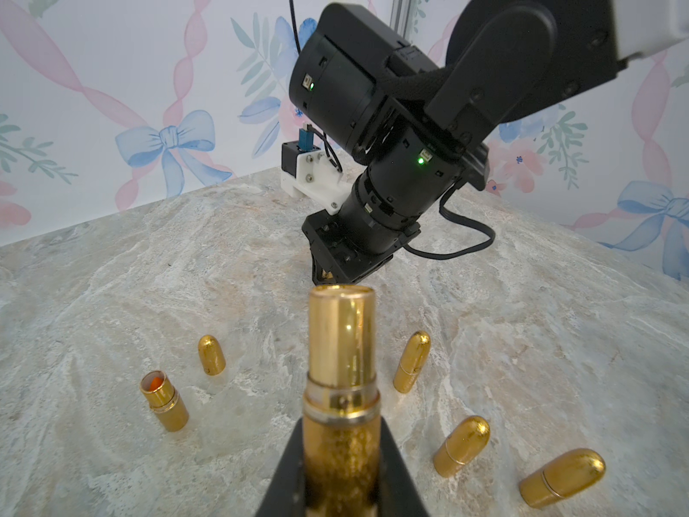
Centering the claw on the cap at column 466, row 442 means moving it 8.4 cm to the right and 10.2 cm down.
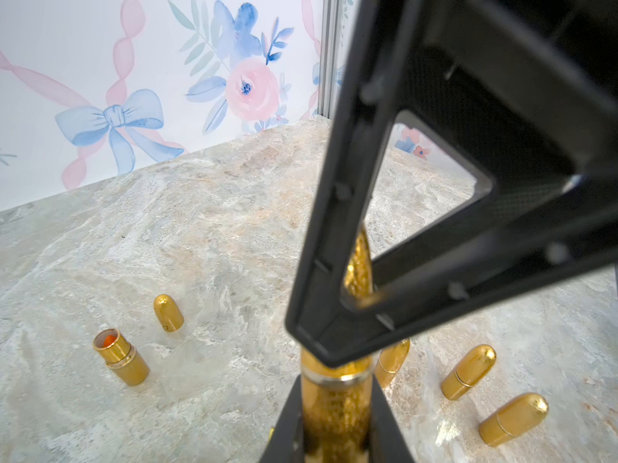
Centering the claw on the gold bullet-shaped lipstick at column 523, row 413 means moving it 13.5 cm to the right and 10.5 cm down.
